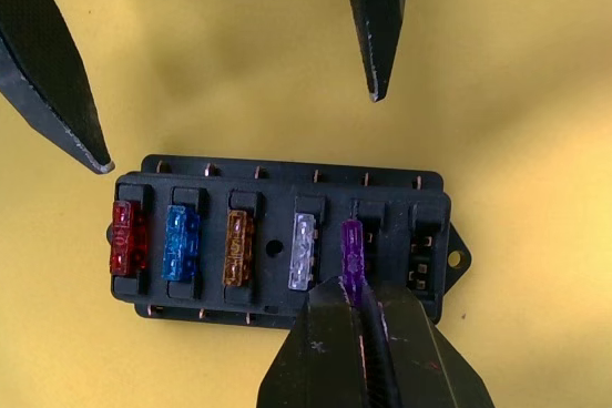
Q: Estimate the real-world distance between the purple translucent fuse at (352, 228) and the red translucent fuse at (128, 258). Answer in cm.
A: Looks like 6.2 cm.
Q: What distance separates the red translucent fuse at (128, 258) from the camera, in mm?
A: About 120 mm from the camera.
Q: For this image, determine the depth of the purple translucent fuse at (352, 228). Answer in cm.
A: 10.9 cm.
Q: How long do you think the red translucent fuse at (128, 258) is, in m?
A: Maybe 0.021 m.
